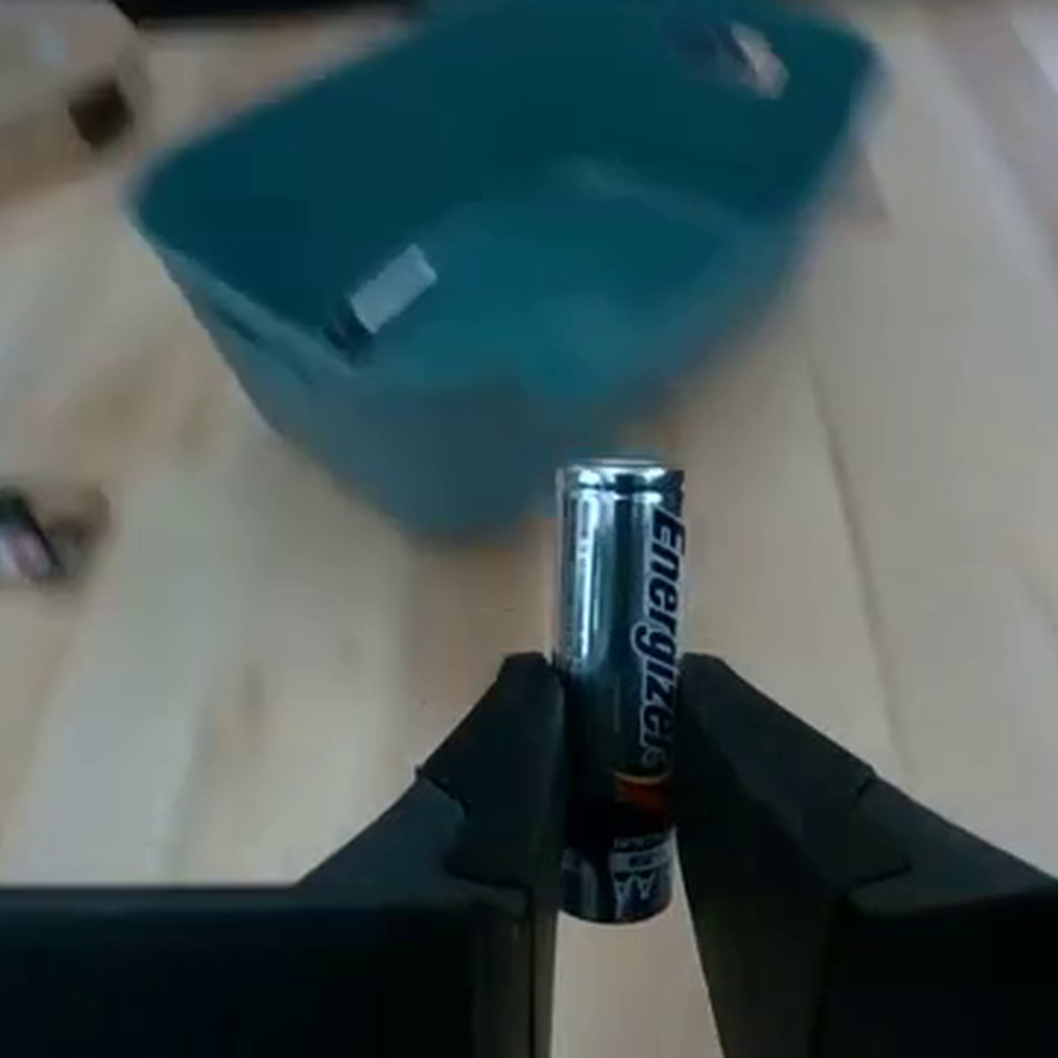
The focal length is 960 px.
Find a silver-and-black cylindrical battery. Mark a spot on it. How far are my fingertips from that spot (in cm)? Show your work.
Where the fingertips would meet: at (617, 704), depth ≈ 11.0 cm
Silver-and-black cylindrical battery: at (615, 683), depth ≈ 9.3 cm
Forward = object depth − fingertip depth = 9.3 − 11.0 = -1.7 cm
Right of the fingertips ≈ -0.2 cm
Down from the fingertips ≈ -0.5 cm
Total distance = √(forward² + right² + down²) = √((-1.7)² + (-0.2)² + (-0.5)²) = 1.8 cm
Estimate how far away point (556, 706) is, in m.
0.089
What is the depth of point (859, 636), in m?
0.249
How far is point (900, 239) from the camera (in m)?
0.350
